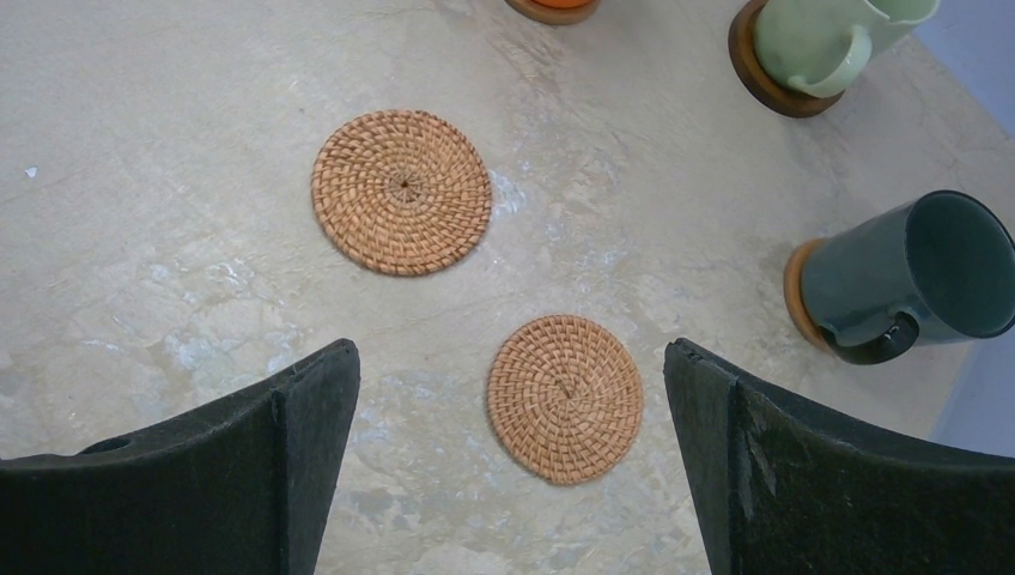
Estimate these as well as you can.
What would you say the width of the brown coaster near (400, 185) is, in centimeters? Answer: Something like 10.6 cm.
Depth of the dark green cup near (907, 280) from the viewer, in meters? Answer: Roughly 0.287 m from the viewpoint.
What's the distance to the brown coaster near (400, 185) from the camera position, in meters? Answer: 0.314 m from the camera.
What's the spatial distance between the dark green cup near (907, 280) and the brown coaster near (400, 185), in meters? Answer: The distance is about 0.296 m.
